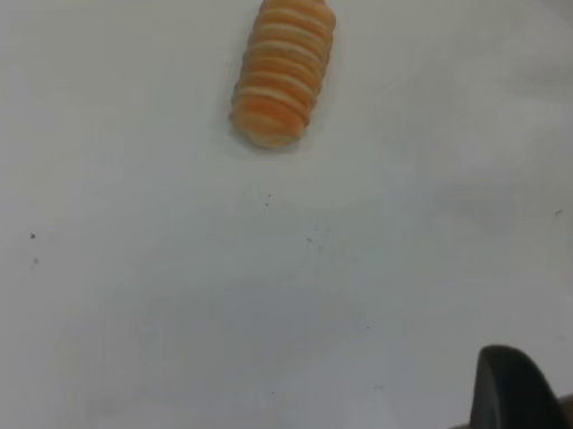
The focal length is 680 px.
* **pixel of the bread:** [281, 66]
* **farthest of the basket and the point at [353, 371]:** not in this picture
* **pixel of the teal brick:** teal brick not visible
